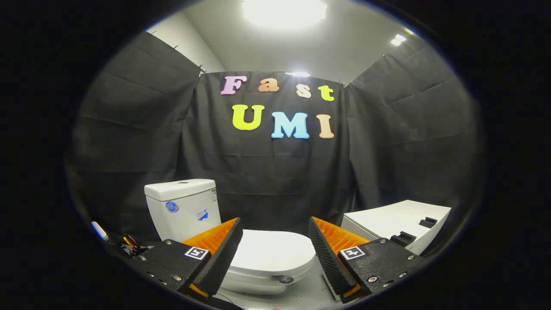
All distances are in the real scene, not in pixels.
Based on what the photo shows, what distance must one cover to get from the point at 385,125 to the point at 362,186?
0.608 metres

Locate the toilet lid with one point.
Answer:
[270,254]

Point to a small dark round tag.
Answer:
(286, 280)

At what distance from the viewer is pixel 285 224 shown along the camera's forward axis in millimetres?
1165

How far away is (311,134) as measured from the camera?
50.42 inches

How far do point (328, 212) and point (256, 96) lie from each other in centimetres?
148.7

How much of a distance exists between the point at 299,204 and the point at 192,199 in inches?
37.37

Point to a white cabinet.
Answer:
(400, 221)

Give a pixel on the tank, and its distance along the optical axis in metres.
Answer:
(183, 206), 0.386 metres

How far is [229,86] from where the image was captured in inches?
47.78

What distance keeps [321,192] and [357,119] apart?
2.917ft

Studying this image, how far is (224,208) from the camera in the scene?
108.9 cm

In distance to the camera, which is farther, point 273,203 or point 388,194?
point 273,203

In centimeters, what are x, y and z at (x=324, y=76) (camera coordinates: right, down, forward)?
(75.9, -165.0, 193.6)

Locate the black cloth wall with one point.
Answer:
(275, 181)

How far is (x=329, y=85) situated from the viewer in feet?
4.606

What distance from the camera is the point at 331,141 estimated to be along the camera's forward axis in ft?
4.271

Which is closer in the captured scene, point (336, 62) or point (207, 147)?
point (207, 147)

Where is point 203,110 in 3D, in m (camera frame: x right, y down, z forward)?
(-0.721, -0.537, 1.112)

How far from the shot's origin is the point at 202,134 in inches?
43.58

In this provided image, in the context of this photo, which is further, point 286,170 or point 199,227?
point 286,170

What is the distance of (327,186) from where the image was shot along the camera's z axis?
1256mm
